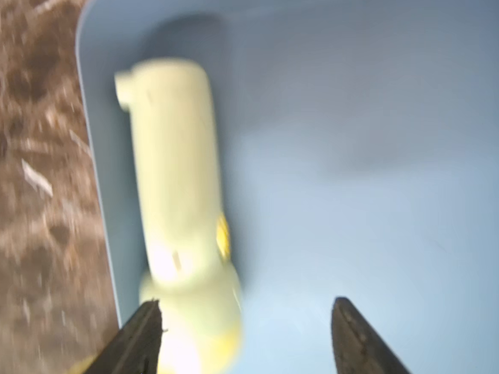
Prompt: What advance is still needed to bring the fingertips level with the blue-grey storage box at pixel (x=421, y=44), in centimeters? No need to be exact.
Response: Roughly 7 cm.

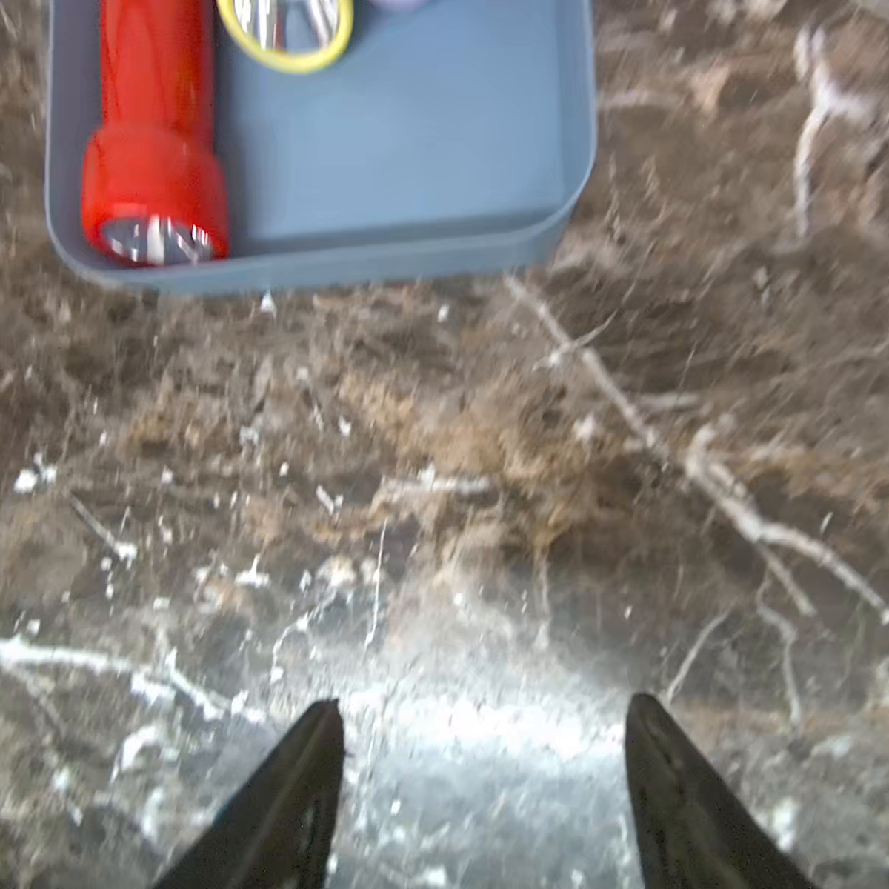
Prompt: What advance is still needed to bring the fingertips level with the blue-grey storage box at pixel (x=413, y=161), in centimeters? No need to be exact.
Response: Roughly 16 cm.

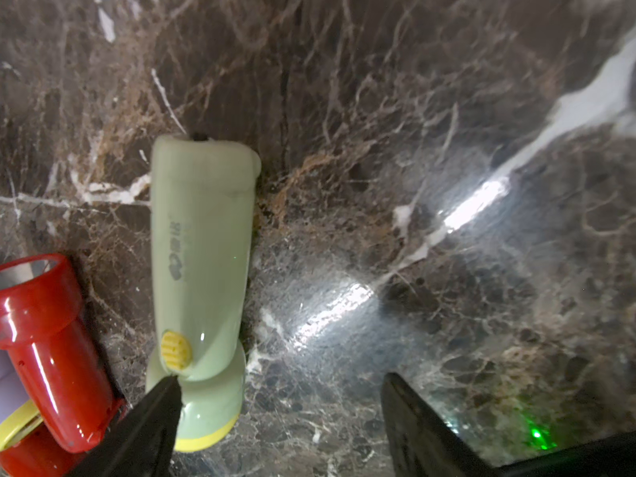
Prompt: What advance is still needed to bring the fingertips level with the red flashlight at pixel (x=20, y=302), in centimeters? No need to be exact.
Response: Roughly 5 cm.

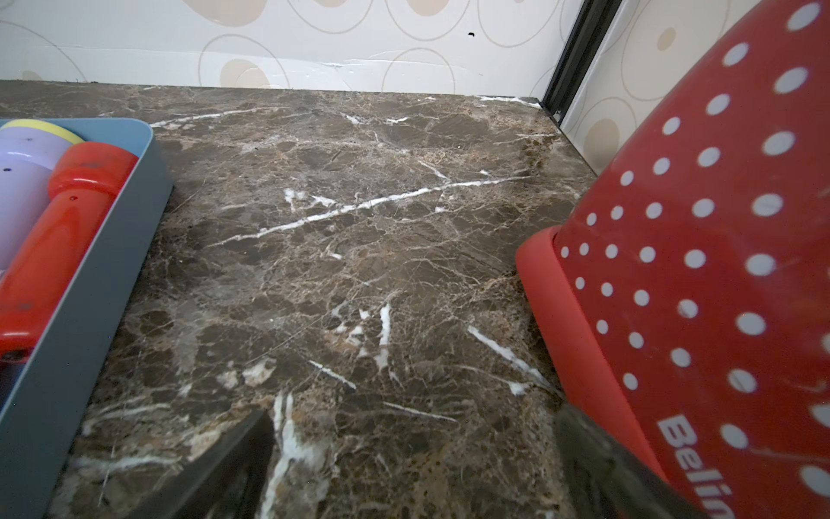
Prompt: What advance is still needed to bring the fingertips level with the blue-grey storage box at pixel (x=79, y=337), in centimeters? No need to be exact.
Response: Roughly 4 cm.

